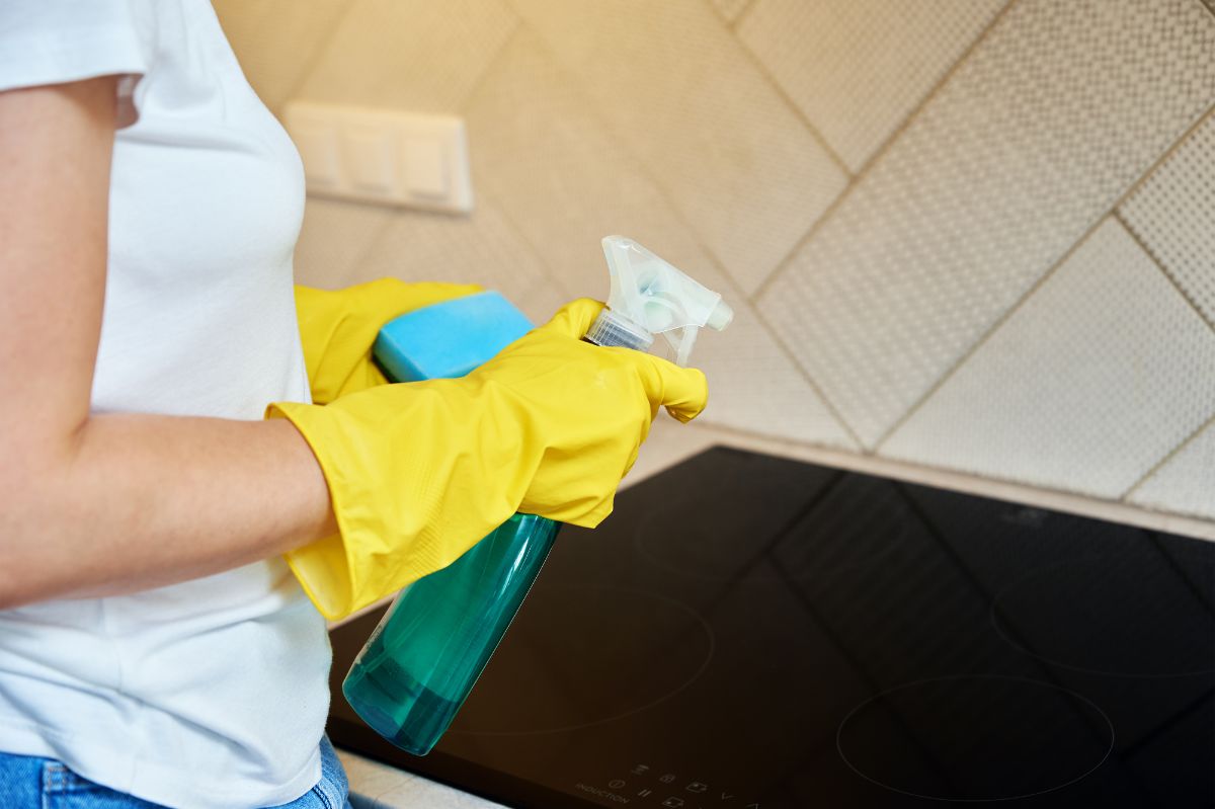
From the look of it, the spray nozzle located at (x=654, y=303) is 91.8 cm from the camera.
The distance between the camera and the surface at (x=976, y=592) comes out to 117.8 cm.
Measured from the camera, the closer of the blue sponge located at (x=449, y=336) and the light switch plate located at (x=383, y=154) is the blue sponge.
The yellow rubber glove located at (x=479, y=454) has a depth from the camera of 80.0 cm.
